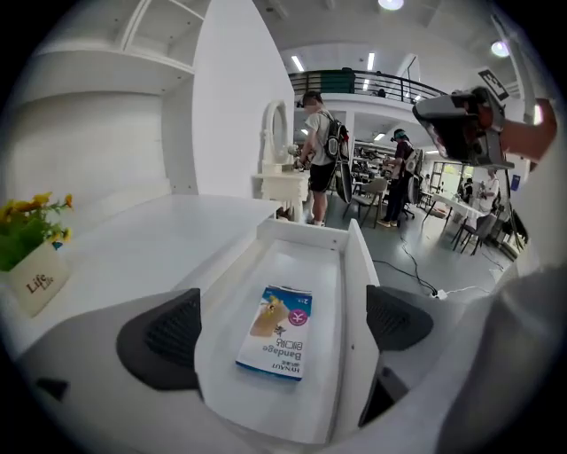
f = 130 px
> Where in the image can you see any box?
column 277, row 332
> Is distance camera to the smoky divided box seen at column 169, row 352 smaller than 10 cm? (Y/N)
no smoky divided box in this image
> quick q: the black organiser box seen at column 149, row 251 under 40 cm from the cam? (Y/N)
not in this picture
